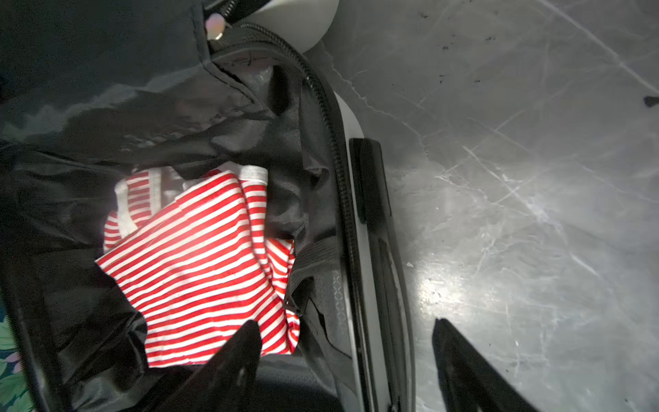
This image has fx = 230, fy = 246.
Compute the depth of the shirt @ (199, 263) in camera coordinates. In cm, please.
20.6
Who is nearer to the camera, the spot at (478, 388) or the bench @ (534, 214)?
spot at (478, 388)
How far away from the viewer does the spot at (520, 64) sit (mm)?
163
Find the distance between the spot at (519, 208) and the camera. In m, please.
0.174
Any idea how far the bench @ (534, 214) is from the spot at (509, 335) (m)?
0.095
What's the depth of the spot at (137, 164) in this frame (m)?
0.214
